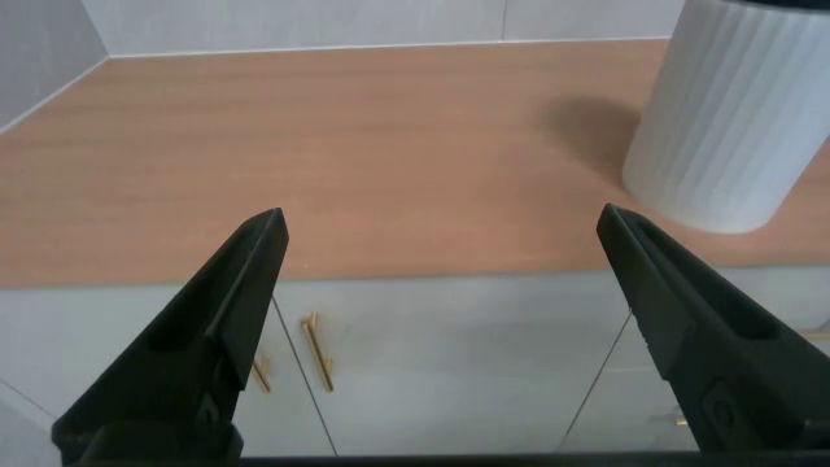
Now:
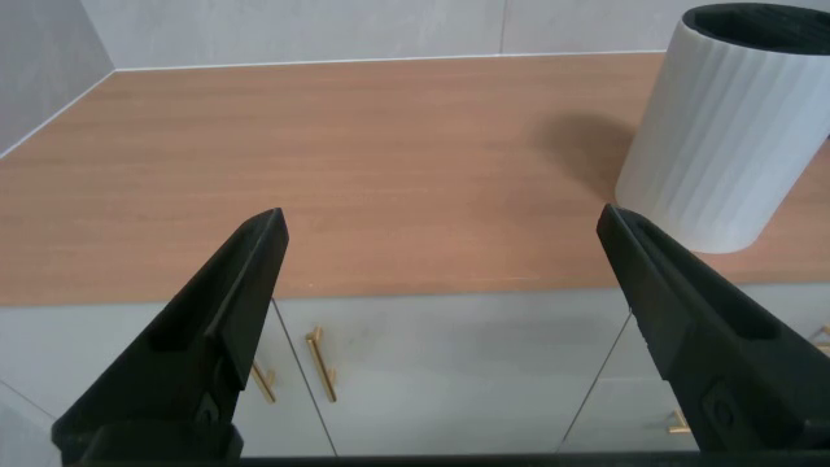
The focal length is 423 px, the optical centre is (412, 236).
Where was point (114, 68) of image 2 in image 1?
[108, 54]
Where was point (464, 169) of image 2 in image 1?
[466, 151]
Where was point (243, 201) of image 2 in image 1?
[237, 184]
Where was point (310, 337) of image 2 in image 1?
[305, 322]
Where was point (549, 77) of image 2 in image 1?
[552, 62]
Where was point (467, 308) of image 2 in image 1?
[469, 291]
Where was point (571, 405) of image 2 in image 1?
[575, 396]
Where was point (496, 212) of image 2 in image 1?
[498, 193]
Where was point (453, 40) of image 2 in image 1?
[454, 26]
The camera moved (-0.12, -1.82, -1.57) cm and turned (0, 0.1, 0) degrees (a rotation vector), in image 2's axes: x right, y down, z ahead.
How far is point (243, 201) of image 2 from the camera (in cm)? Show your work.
In image 1: (237, 184)
Lens distortion: small
Without the rotation = (237, 184) rotated by (0, -0.1, 0) degrees = (236, 184)
Shift in y = 184 − 201 = -17 px
Pixels from centre = 184 − 236 = -52 px
Depth = (focal length × move down − pixels from centre × move ahead) / shift = (423 × (-1.82) − (-52) × (-1.57)) / (-17) = (-769.86 − 81.64) / (-17) = -851.5 / (-17) = 50.1 cm
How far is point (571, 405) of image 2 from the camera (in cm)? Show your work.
In image 1: (575, 396)
Lens distortion: small
Without the rotation = (575, 396) rotated by (0, -0.1, 0) degrees = (574, 396)
Shift in y = 396 − 405 = -9 px, too small to triangulate
Depth ≈ 61.9 cm
